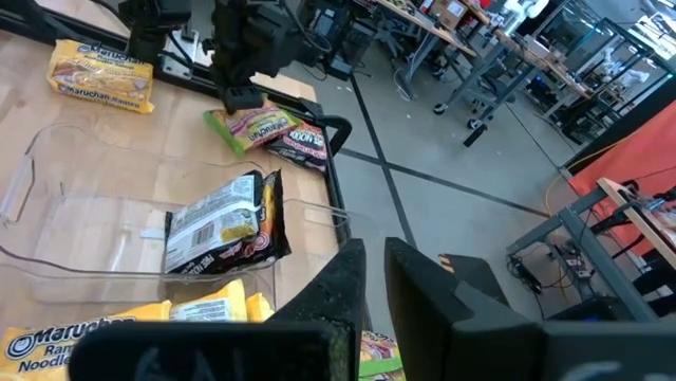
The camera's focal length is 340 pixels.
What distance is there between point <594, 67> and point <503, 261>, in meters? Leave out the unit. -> 4.059
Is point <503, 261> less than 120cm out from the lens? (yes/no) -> no
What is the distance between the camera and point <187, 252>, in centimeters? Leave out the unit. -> 39.2
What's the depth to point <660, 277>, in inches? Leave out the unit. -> 82.0
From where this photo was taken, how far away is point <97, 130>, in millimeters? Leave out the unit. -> 500
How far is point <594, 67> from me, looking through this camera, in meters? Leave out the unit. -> 4.803
